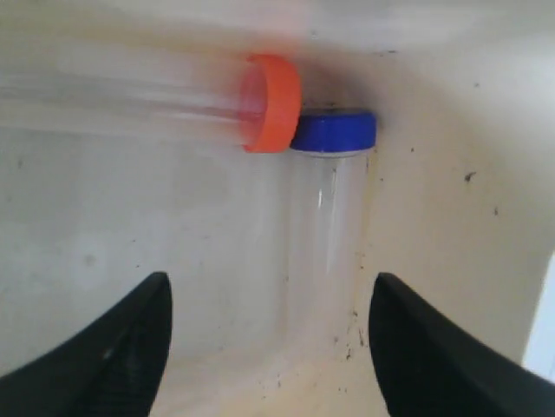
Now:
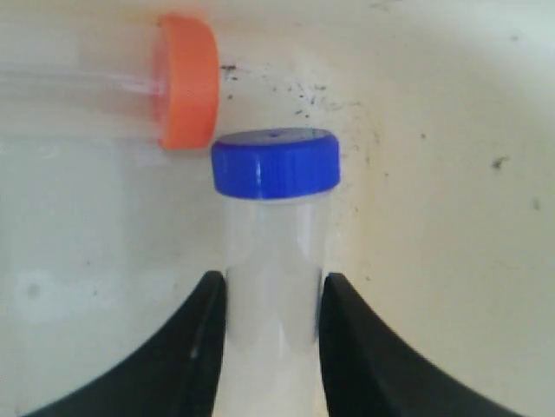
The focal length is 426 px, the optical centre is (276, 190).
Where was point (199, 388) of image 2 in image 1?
on the gripper
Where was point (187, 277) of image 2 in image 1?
[215, 244]
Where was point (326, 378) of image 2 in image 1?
on the gripper
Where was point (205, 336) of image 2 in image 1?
on the gripper
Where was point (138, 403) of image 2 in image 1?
on the gripper
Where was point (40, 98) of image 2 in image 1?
[126, 85]
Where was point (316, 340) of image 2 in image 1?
moved
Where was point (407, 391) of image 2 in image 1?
on the gripper
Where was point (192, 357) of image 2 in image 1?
on the gripper
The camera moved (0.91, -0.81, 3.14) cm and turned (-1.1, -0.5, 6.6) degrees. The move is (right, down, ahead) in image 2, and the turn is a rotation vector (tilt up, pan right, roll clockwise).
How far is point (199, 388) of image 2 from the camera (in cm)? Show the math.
Same point in image 1: it moves with the camera, so can't triangulate
Depth ≈ 7.2 cm
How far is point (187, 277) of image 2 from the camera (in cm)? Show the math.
Same point in image 1: (215, 244)
Lens distortion: small
Without the rotation = (215, 244) rotated by (1.1, 0.5, -6.6) degrees = (225, 242)
Disparity in x = 225 - 187 = 38 px
Pixels from centre = 225 - 276 = -51 px
Depth = (focal length · move right - pixels from centre · move ahead) / disparity = (426 · 0.91 - (-51) · 3.14) / 38 = (387.66 - (-160.14)) / 38 = 547.8 / 38 = 14.4 cm
